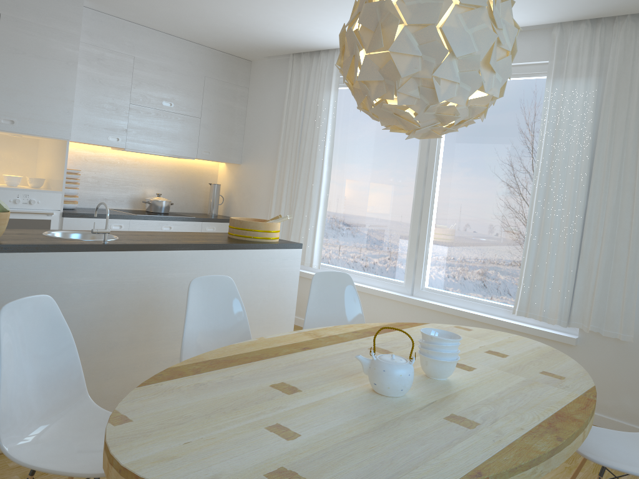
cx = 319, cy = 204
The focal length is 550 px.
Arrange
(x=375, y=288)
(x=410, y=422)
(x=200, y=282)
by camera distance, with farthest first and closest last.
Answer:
(x=375, y=288) > (x=200, y=282) > (x=410, y=422)

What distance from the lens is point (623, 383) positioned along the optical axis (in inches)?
141

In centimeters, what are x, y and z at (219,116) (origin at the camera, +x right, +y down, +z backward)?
(-106, -94, -589)

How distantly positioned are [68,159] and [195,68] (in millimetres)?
1516

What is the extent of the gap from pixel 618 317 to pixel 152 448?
128 inches

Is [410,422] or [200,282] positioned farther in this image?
[200,282]

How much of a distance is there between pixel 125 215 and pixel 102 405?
2.26 metres

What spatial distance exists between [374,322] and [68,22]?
140 inches

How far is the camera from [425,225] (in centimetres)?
466

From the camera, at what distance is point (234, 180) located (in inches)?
245

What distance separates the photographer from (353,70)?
77.2 inches

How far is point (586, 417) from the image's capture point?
176cm

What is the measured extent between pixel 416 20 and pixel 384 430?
4.00 feet

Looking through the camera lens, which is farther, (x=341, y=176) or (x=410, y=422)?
(x=341, y=176)

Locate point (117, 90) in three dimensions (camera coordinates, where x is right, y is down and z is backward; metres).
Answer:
(-1.83, -1.03, -5.00)

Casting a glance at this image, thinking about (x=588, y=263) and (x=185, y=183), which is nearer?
(x=588, y=263)

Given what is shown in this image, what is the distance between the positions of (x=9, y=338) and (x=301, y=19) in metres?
3.41

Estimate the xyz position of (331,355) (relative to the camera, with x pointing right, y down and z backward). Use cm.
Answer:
(4, 58, -213)

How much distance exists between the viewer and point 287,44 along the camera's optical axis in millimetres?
5255

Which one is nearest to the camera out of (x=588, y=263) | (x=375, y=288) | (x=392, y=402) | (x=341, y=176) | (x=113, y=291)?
(x=392, y=402)

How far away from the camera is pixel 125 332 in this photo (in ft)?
10.1

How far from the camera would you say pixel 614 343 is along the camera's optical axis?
3.62 metres

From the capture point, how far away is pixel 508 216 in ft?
13.9
